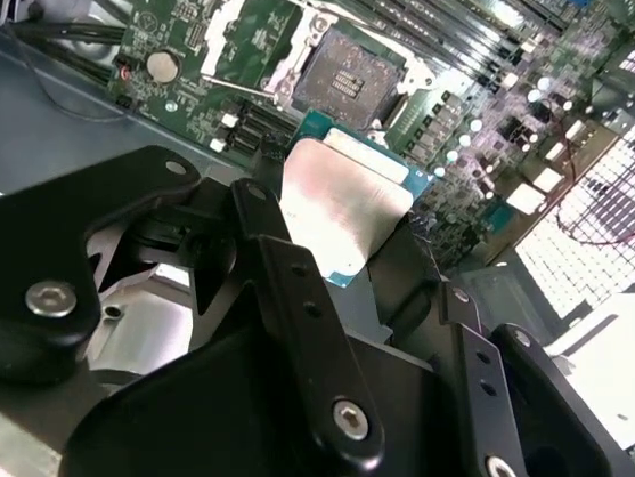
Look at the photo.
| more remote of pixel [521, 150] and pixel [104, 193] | pixel [521, 150] |
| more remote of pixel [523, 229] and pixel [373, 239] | pixel [523, 229] |
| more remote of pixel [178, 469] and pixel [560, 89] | pixel [560, 89] |
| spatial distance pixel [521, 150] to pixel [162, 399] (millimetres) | 327 |
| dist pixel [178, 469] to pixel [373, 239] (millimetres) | 108 |
